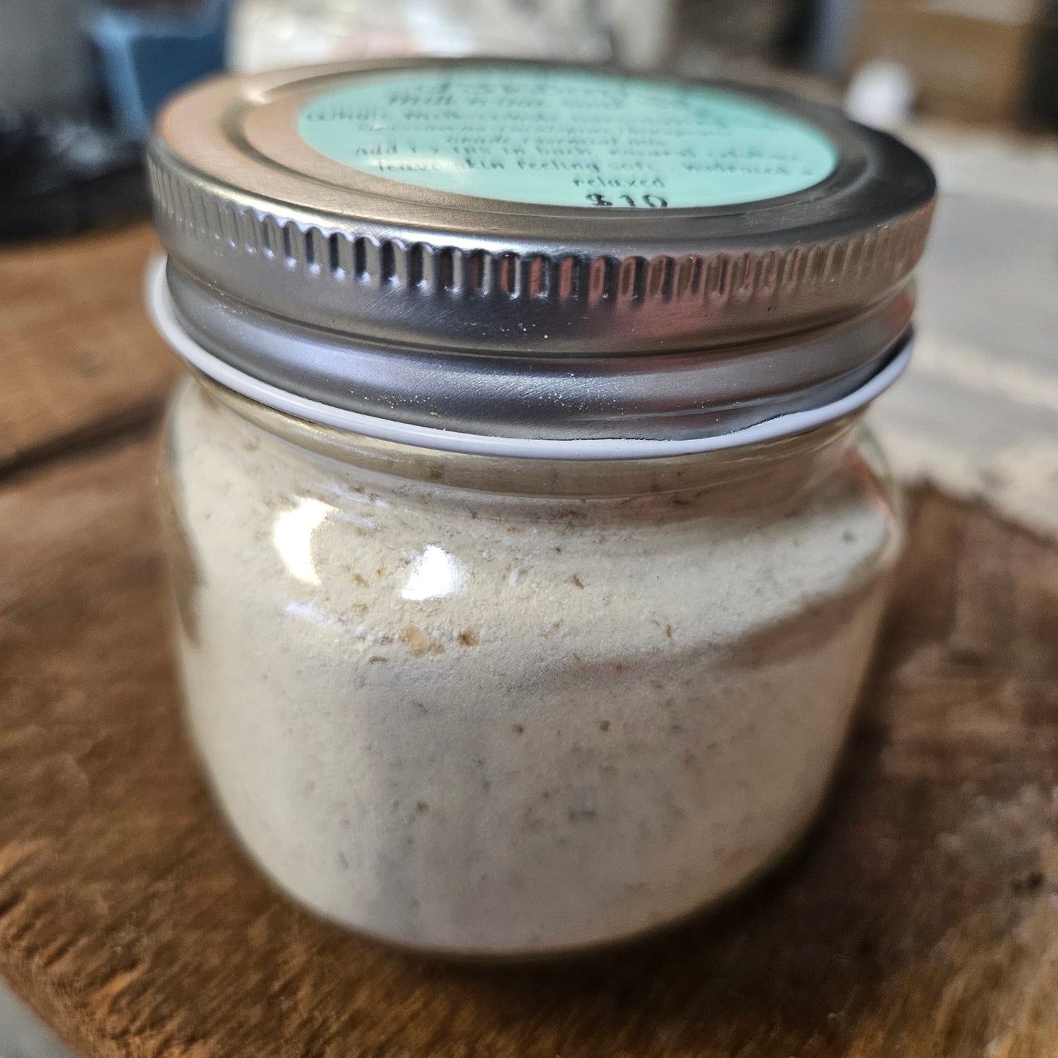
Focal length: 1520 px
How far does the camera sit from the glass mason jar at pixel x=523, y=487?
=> 14.3 centimeters
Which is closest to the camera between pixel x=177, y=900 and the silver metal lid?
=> the silver metal lid
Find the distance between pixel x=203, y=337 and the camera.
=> 15.4 centimeters
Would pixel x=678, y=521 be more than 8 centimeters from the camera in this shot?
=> yes
